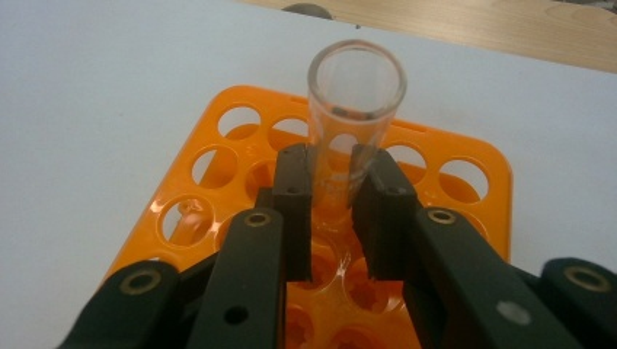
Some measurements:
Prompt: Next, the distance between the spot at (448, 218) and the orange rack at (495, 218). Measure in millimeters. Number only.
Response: 46

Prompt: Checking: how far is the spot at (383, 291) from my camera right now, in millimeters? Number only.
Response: 99

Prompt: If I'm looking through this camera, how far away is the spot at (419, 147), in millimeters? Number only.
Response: 123

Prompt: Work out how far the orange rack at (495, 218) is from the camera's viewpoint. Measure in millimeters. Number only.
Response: 108

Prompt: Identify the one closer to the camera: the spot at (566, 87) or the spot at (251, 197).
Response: spot at (251, 197)

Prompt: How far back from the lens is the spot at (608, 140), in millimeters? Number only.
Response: 178

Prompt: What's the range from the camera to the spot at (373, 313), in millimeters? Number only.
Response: 96

